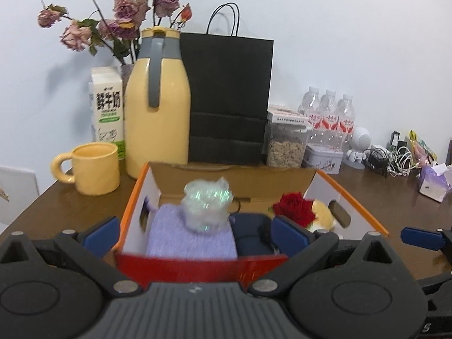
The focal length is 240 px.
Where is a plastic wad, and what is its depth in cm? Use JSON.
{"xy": [207, 204], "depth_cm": 25.4}
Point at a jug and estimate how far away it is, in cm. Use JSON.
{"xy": [158, 105], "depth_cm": 42.1}
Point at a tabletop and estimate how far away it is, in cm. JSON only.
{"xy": [38, 201], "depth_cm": 37.6}
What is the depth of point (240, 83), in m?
0.552
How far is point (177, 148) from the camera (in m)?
0.487
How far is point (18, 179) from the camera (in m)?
0.809
